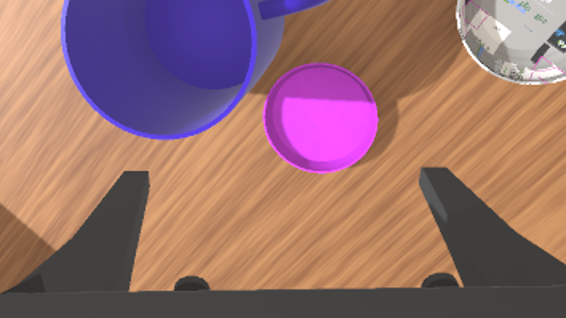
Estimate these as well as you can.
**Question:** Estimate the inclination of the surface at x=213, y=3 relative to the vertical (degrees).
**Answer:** Roughly 90°.

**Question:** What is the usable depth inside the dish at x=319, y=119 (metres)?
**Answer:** Roughly 0.010 m.

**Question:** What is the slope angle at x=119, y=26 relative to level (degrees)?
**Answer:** Roughly 88°.

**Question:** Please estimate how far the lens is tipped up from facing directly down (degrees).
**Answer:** Roughly 21°.

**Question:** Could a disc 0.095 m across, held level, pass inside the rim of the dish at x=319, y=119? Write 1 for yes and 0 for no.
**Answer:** 0

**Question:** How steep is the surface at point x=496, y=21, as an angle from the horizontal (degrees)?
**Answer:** Roughly 0°.

